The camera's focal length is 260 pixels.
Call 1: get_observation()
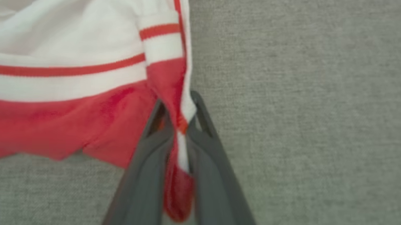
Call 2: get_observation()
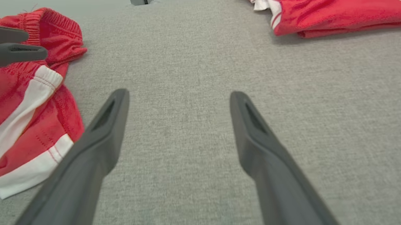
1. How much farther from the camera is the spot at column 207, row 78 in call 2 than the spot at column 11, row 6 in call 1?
12.6 centimetres
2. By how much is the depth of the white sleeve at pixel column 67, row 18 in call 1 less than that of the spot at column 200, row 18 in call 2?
21.5 centimetres
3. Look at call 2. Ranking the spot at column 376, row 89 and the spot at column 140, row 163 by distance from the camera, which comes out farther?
the spot at column 376, row 89
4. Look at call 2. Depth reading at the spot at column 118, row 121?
8.7 centimetres
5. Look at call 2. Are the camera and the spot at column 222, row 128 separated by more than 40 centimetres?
no
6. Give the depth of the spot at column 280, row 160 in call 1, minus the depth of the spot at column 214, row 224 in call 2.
-4.7 centimetres
